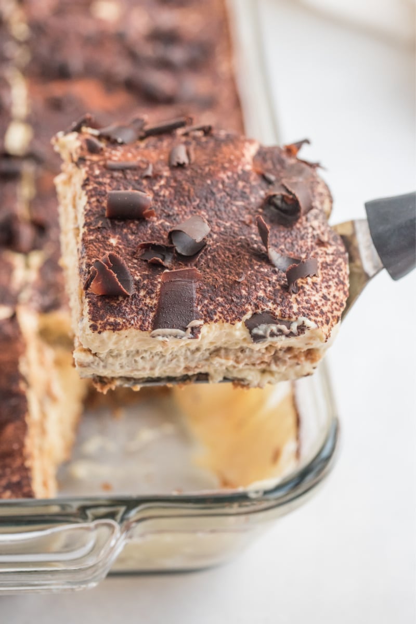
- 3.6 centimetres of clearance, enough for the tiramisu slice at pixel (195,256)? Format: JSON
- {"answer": false}
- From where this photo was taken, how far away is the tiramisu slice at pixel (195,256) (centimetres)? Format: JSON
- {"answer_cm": 32.0}
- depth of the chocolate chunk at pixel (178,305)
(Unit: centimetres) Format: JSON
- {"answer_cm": 31.1}
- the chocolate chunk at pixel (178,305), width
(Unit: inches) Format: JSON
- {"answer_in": 0.4}
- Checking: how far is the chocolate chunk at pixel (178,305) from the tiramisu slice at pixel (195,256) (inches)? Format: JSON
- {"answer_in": 0.7}
